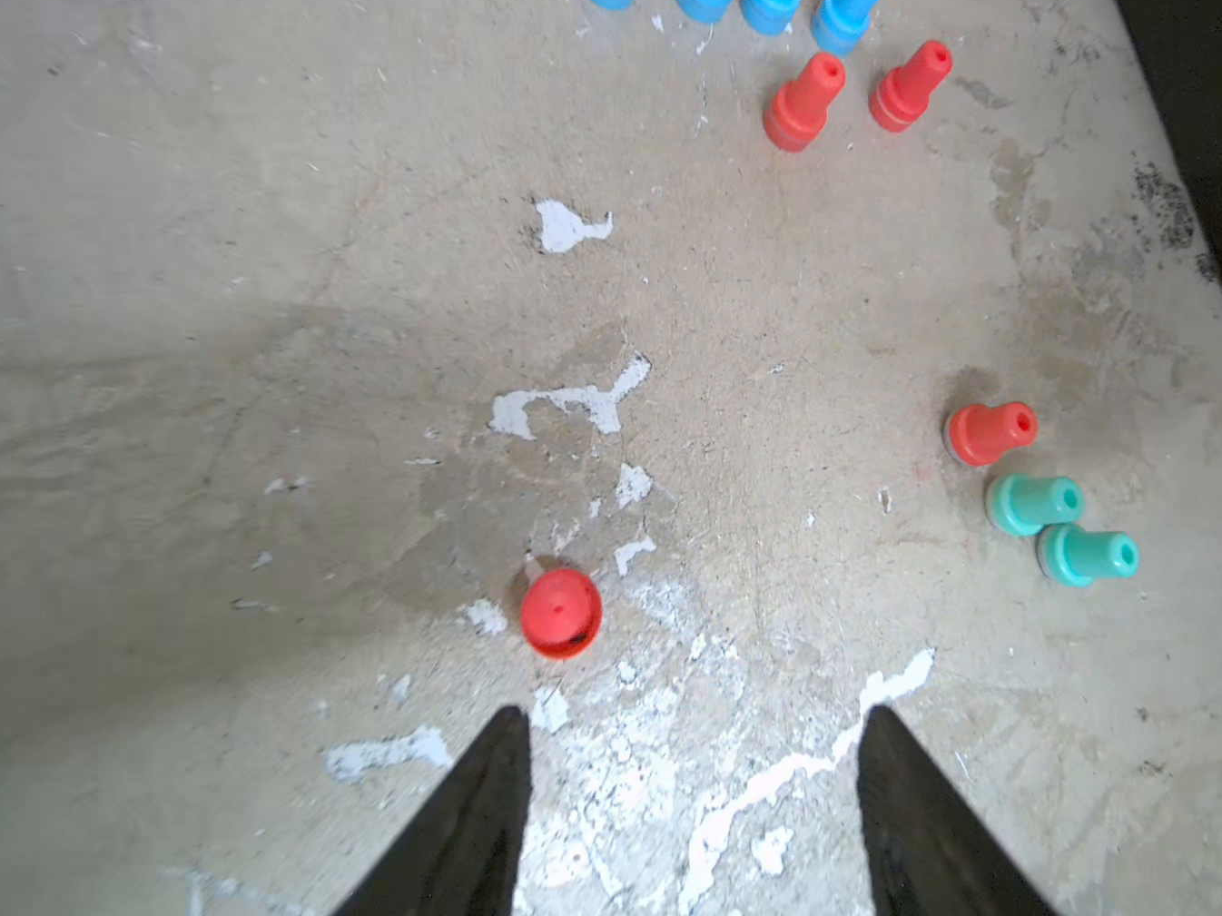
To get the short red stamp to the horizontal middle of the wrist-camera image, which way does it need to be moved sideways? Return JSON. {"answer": "left"}
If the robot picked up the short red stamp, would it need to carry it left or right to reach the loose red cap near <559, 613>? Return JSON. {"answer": "left"}
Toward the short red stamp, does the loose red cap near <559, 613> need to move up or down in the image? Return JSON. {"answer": "up"}
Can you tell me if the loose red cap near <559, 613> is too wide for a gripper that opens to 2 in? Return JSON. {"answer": false}
